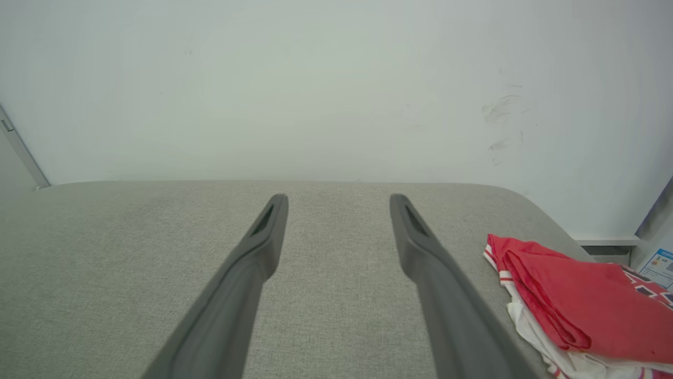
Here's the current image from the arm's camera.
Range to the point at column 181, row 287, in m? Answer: 0.297 m
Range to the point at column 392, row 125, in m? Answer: 0.637 m
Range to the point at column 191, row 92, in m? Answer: 0.639 m
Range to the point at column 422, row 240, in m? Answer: 0.081 m
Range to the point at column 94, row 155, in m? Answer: 0.759 m
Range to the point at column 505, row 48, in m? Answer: 0.541 m
